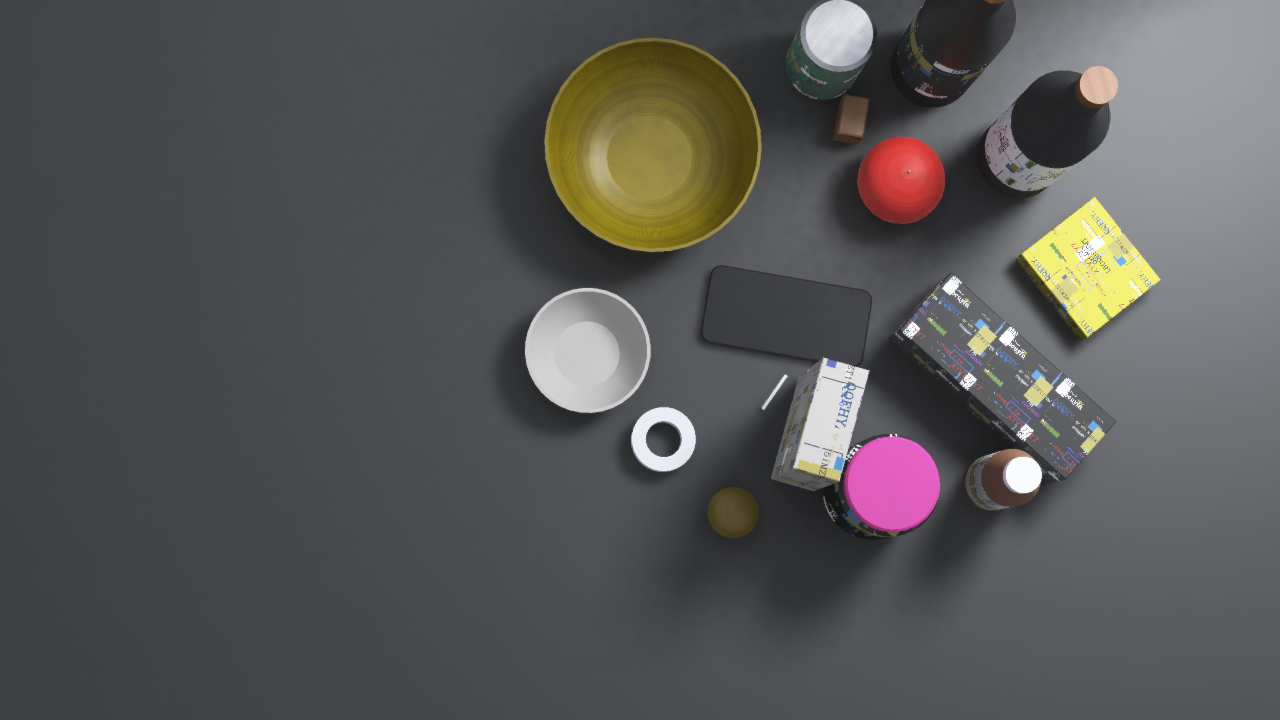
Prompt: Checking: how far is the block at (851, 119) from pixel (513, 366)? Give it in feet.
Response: 1.2 ft

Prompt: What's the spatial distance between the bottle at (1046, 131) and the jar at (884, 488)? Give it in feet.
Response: 1.1 ft

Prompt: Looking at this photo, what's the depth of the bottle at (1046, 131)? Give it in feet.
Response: 6.3 ft

